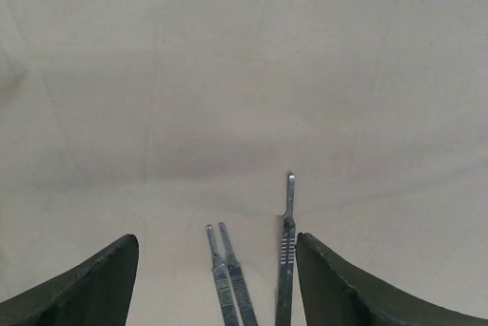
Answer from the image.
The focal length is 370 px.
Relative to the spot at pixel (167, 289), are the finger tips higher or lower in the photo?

higher

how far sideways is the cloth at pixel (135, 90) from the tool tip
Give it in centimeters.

5.3 cm to the left

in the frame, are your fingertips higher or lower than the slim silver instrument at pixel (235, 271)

higher

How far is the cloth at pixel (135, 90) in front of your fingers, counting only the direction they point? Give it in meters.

about 0.106 m

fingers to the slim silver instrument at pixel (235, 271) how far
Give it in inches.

about 4.9 in

